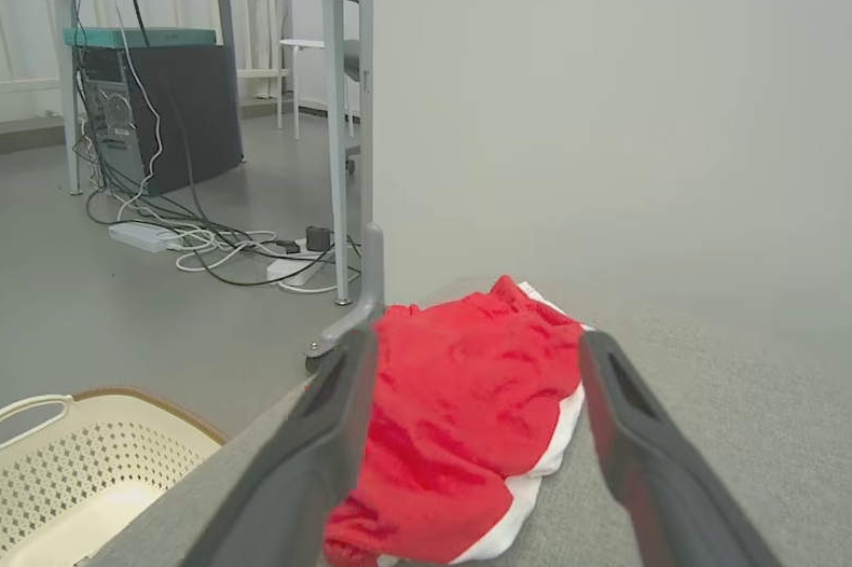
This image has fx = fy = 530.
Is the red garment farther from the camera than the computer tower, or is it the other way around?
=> The computer tower.
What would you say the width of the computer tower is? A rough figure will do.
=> Approximately 467 mm.
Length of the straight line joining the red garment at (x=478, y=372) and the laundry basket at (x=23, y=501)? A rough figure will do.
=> Approximately 640 mm.
